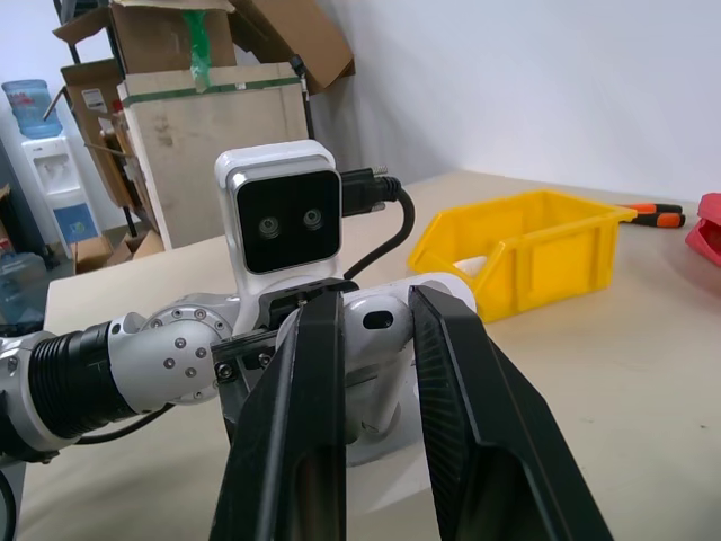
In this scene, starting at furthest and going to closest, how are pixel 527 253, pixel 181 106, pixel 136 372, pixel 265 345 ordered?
pixel 181 106
pixel 527 253
pixel 136 372
pixel 265 345

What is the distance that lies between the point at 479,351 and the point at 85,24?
135.1cm

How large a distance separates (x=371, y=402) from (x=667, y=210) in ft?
1.975

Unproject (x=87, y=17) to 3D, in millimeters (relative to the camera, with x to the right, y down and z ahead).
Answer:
(-633, -598, 1034)

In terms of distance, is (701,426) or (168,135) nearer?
(701,426)

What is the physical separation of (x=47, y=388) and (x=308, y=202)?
16.6 cm

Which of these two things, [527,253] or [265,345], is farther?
[527,253]

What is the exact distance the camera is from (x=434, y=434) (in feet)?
0.243

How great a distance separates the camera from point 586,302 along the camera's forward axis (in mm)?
429

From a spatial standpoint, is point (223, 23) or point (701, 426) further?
point (223, 23)

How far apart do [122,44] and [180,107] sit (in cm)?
18.2

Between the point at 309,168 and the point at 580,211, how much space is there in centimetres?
40.2

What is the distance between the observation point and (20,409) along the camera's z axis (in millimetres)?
214

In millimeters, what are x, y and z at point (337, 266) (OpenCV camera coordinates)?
(-7, -1, 201)

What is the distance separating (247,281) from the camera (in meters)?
0.183

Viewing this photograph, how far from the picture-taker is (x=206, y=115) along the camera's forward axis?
1081 mm

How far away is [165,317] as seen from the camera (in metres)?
0.234

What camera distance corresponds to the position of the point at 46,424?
0.718 feet

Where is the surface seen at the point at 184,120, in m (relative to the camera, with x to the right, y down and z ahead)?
(-0.409, -0.360, 1.057)

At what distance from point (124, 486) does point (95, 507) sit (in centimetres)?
1.8

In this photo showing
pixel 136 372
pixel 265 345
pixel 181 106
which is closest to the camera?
pixel 265 345

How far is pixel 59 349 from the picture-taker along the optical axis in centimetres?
22.7

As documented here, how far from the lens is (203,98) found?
3.499 ft
